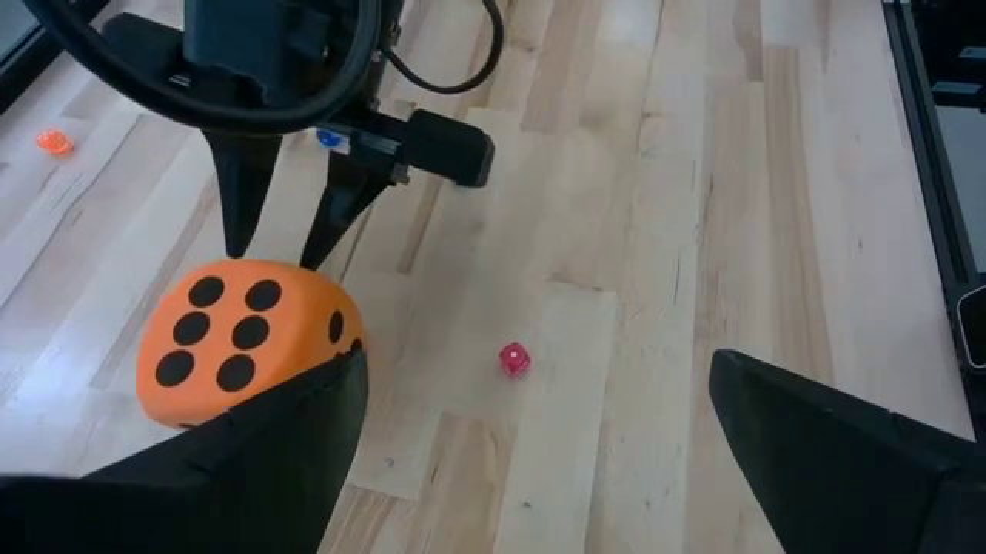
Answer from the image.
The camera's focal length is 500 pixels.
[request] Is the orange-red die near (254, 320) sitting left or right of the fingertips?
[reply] left
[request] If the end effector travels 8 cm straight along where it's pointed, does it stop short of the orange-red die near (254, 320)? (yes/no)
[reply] yes
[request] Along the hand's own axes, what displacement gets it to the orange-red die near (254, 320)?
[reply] left by 11.8 cm / down by 3.6 cm / forward by 10.3 cm
